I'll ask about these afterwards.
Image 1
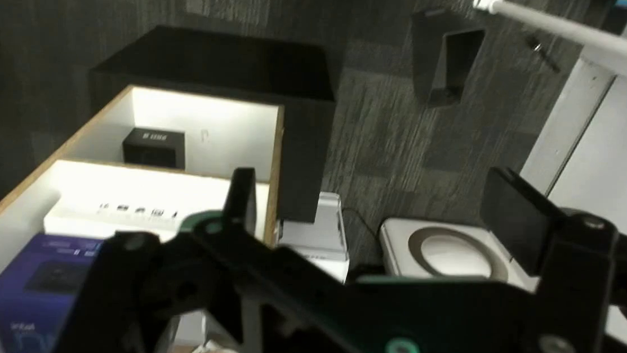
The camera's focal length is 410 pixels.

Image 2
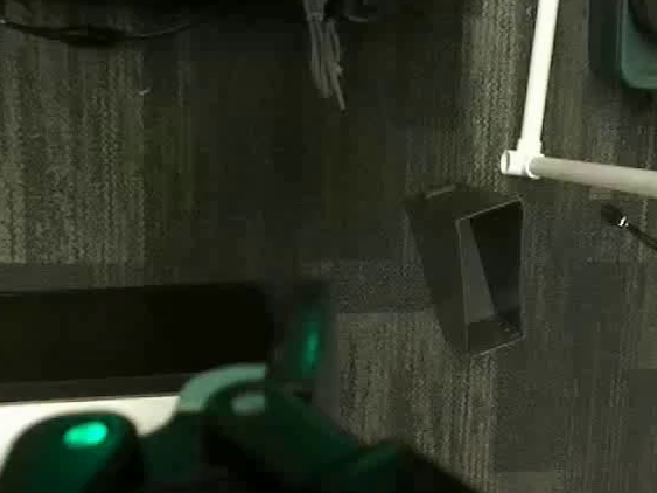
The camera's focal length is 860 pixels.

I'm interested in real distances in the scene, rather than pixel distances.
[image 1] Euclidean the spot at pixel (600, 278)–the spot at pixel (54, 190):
0.643 m
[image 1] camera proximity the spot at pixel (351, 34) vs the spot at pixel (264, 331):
the spot at pixel (264, 331)
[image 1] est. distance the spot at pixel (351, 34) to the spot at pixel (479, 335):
1.216 m
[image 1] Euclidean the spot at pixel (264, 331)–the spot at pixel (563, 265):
0.067 m
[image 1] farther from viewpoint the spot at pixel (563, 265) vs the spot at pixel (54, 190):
the spot at pixel (54, 190)
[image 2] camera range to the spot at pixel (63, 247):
1.349 m
